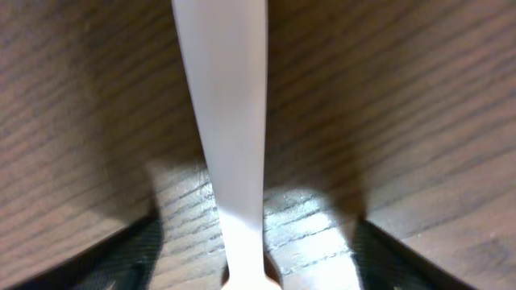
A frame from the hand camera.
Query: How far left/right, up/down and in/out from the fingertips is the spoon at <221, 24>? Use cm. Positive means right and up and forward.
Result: [-0.9, 7.1, 0.1]
